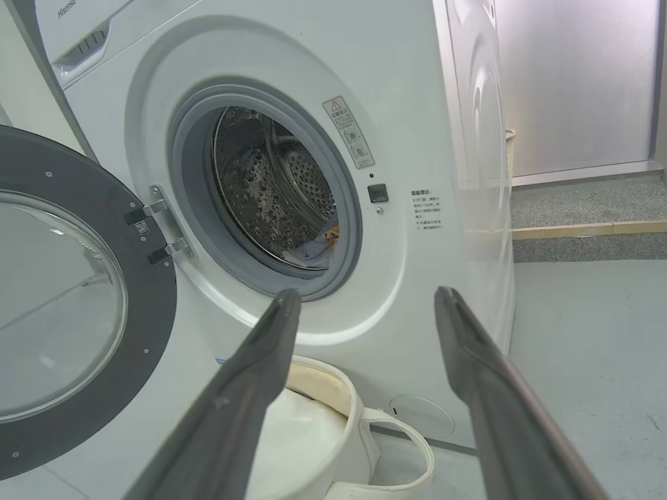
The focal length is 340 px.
Question: Point to the washing machine door.
Answer: x=62, y=173

Question: Report the depth value at the surface at x=599, y=92.
Answer: 961 millimetres

Question: From the camera, how far is the surface at x=437, y=144?
Answer: 342 millimetres

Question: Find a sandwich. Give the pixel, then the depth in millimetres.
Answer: sandwich not found

